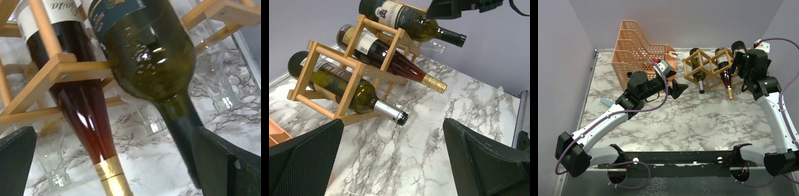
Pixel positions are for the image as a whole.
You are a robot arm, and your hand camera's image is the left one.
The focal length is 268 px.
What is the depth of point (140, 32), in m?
0.209
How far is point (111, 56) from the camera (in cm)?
22.6
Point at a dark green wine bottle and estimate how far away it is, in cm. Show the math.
Position in the image: (138, 29)
Edge pixels: (114, 78), (192, 42)
Size in pixels = √((192 − 114)² + (78 − 42)²) = 86 px
Real size ≈ 7.1 cm
Depth = focal length × real size / size in pixels = 268 × 7.1 / 86 = 22.1 cm
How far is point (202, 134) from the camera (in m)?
0.131
